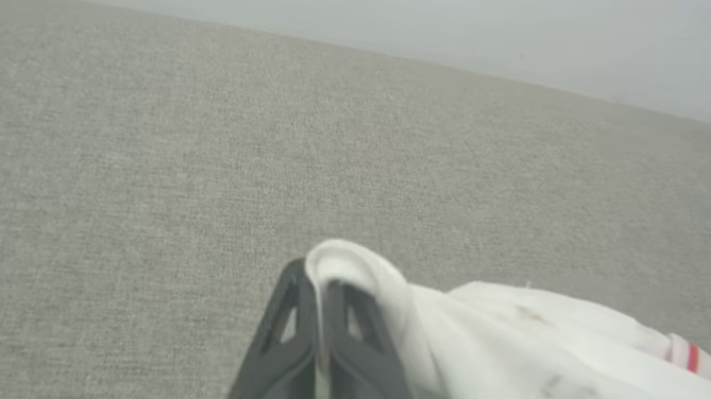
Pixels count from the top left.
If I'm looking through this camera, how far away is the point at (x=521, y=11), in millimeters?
around 580 mm
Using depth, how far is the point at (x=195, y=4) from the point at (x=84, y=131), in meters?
around 0.334 m
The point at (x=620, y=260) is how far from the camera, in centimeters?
around 26.1 cm
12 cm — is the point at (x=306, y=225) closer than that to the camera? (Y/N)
N
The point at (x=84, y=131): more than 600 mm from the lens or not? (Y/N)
N
